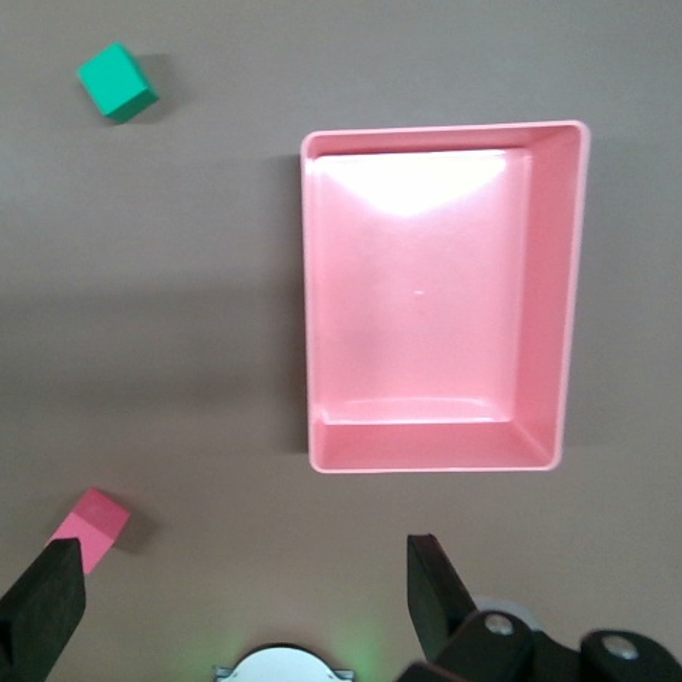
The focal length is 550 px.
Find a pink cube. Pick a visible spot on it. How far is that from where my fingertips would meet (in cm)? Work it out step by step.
Where the fingertips would meet: pixel (245, 543), depth: about 16.4 cm
Pink cube: pixel (97, 519), depth: about 64.4 cm
Ahead = object depth - fingertip depth = 64.4 - 16.4 = 48.0 cm
Right of the fingertips: about -20.6 cm
Down from the fingertips: about 14.7 cm
Straight-line distance = sqrt(ahead^2 + right^2 + down^2) = sqrt(48.0^2 + (-20.6)^2 + 14.7^2) = 54.3 cm
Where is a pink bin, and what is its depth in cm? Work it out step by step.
Location: (444, 230)
Edges: (444, 129), (454, 469)
Span in pixels = sqrt((454 - 444)^2 + (469 - 129)^2) = 340 px
Actual span: about 32.7 cm
Depth = focal length * actual span / span in pixels = 550 * 32.7 / 340 = 52.9 cm
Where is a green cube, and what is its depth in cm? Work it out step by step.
Location: (115, 84)
Edges: (92, 99), (139, 70)
Span in pixels = sqrt((139 - 92)^2 + (99 - 70)^2) = 55 px
Actual span: about 5.3 cm
Depth = focal length * actual span / span in pixels = 550 * 5.3 / 55 = 53.0 cm
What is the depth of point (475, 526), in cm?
66.3
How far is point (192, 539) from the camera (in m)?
0.691
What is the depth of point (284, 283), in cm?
60.4
